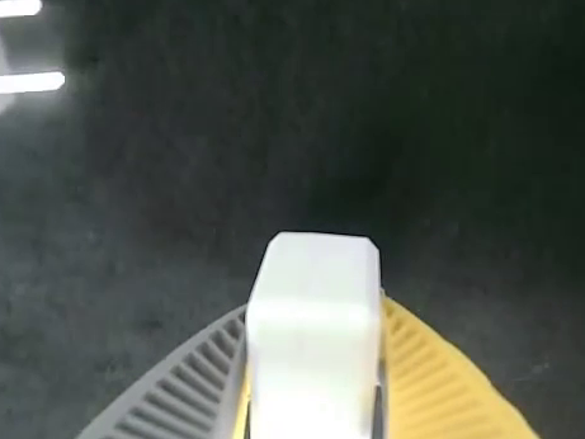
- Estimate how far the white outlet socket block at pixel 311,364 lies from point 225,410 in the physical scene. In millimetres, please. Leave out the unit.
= 17
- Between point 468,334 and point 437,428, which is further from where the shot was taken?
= point 468,334
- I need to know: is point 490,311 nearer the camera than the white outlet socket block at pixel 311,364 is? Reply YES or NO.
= NO.
